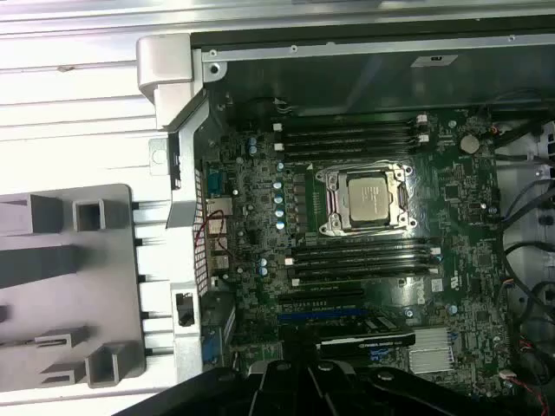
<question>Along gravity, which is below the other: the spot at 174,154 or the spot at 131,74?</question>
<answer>the spot at 131,74</answer>
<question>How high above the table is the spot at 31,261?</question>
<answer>approximately 75 millimetres</answer>
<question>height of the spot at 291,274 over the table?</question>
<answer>approximately 29 millimetres</answer>
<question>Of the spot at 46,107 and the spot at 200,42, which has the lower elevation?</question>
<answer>the spot at 46,107</answer>
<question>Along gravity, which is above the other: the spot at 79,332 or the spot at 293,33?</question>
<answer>the spot at 293,33</answer>
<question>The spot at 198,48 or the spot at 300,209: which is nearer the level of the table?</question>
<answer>the spot at 300,209</answer>
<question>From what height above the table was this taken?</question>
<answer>approximately 371 millimetres</answer>
